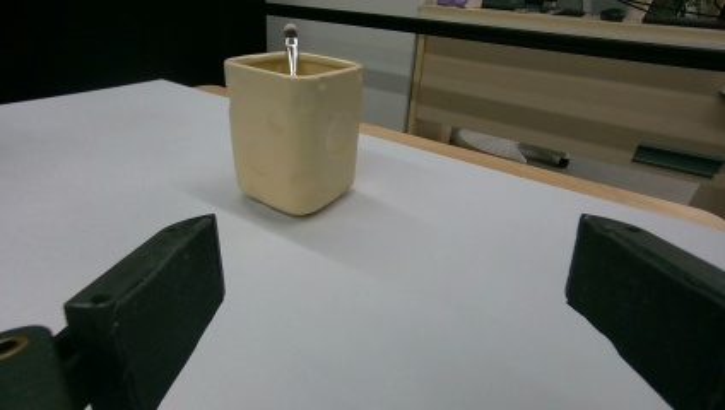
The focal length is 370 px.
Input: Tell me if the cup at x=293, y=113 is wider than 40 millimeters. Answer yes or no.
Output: Yes
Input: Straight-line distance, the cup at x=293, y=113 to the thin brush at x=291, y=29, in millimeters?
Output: Roughly 107 millimeters
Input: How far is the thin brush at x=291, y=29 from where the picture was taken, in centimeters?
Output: Roughly 30.5 centimeters
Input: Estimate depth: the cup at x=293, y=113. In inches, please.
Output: Roughly 9.5 inches
